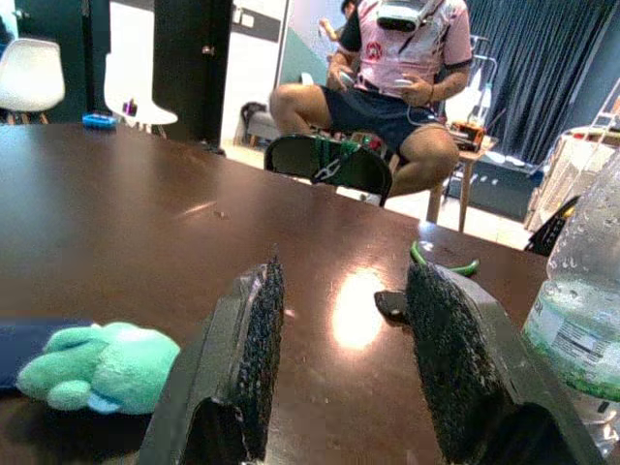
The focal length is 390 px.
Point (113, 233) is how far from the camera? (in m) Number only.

0.443

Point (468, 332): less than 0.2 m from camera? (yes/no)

Yes

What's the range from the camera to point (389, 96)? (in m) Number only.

1.258

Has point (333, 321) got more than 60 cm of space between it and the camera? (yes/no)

No

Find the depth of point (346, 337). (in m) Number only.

0.348

